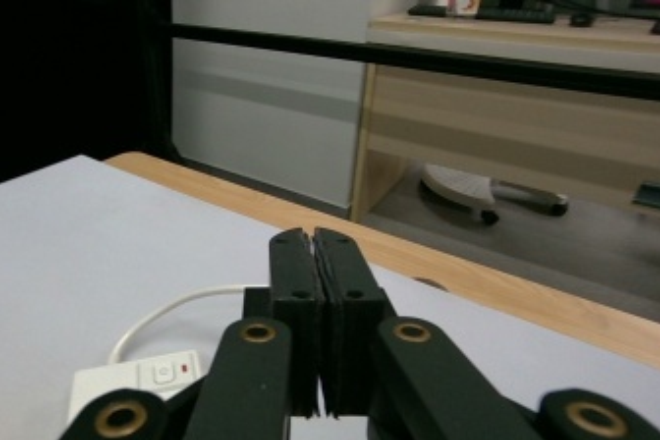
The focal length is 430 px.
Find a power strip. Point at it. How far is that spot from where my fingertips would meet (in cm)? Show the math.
Where the fingertips would meet: pixel (304, 260), depth: about 11.2 cm
Power strip: pixel (162, 374), depth: about 28.7 cm
Ahead = object depth - fingertip depth = 28.7 - 11.2 = 17.5 cm
Right of the fingertips: about -8.2 cm
Down from the fingertips: about 8.7 cm
Total distance = sqrt(ahead^2 + right^2 + down^2) = sqrt(17.5^2 + (-8.2)^2 + 8.7^2) = 21.2 cm
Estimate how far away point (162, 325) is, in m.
0.362
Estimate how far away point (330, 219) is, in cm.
54.9
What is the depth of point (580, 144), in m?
1.128
